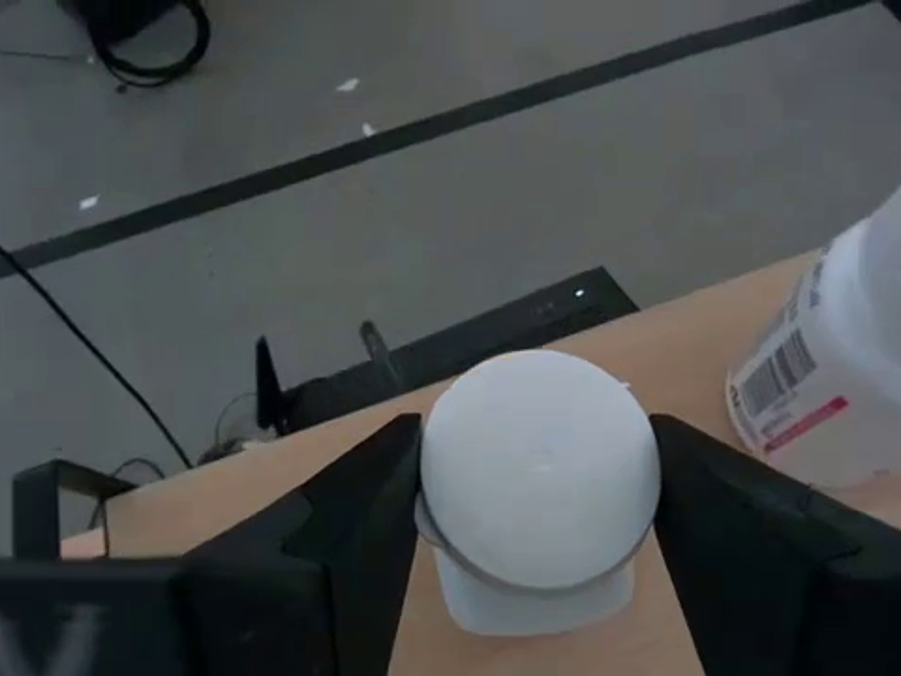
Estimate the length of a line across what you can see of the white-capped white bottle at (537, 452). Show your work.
True span ~ 5.0 cm
Edge pixels: (537, 350), (537, 633)
Span in the image = 633 - 350 = 283 px
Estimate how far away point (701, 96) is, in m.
1.48
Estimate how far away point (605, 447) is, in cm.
9.9
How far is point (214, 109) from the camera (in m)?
1.55
